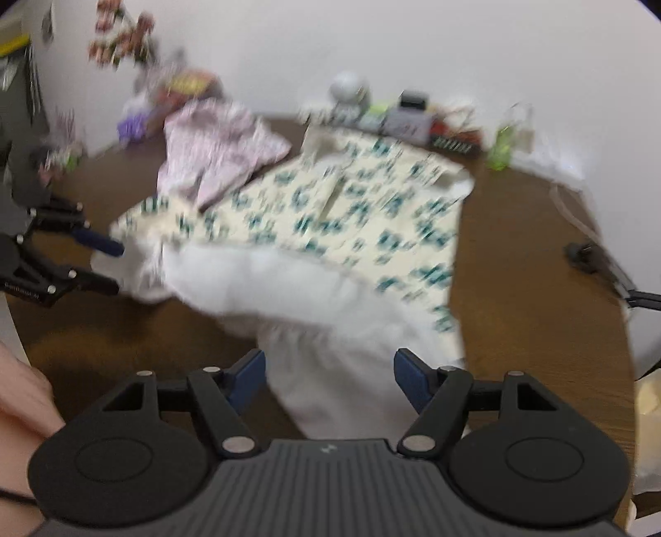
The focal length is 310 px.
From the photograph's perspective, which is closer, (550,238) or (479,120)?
(550,238)

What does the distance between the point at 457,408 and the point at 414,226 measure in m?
0.301

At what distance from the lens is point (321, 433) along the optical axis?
0.623ft

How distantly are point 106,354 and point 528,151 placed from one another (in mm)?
732

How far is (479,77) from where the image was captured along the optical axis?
0.471 meters

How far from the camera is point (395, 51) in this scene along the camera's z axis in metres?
0.521

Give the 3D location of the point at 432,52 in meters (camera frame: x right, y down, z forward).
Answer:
(0.208, -0.473, 0.485)

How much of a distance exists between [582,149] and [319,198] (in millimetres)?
553

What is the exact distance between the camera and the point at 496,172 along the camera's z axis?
48.1cm

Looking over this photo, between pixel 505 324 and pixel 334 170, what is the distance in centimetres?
33.1

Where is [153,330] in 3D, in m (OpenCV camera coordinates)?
(-0.171, 0.047, 0.254)

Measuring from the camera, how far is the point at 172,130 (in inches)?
17.53

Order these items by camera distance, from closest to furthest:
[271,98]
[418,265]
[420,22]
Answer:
1. [418,265]
2. [420,22]
3. [271,98]

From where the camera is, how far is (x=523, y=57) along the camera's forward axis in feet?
1.278

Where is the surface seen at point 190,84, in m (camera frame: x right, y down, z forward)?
(-0.421, -0.583, 0.704)

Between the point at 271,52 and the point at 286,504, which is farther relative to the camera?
the point at 271,52

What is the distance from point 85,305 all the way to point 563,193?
76.6 cm

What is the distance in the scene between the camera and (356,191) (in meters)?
0.407

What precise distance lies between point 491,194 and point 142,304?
492 millimetres

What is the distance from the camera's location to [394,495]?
0.135ft

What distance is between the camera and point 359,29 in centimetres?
51.8

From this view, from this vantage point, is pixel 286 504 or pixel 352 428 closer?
pixel 286 504

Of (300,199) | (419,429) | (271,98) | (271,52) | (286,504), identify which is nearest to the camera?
(286,504)
